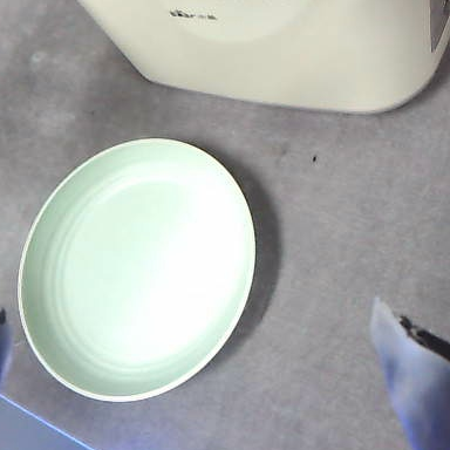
From the end effector fingertips to the plate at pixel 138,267 it is 28.1 cm.
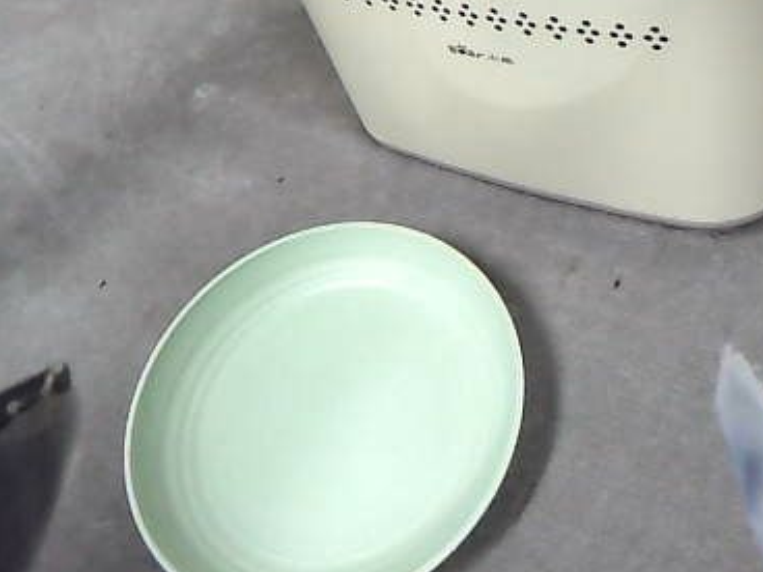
From the end effector fingertips to the plate at pixel 326,423 it is 33.6 cm.
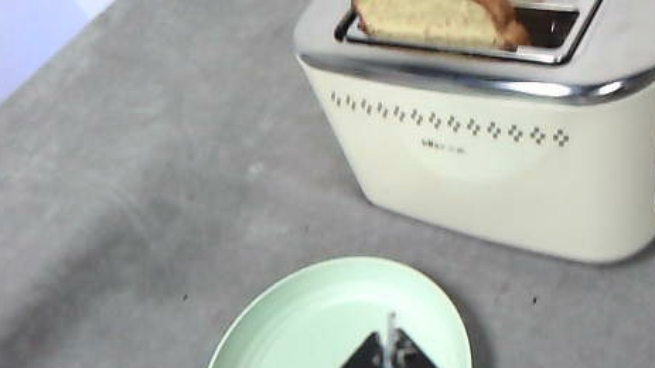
From the end effector fingertips to the mint-green plate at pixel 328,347 it is 36.3 cm.
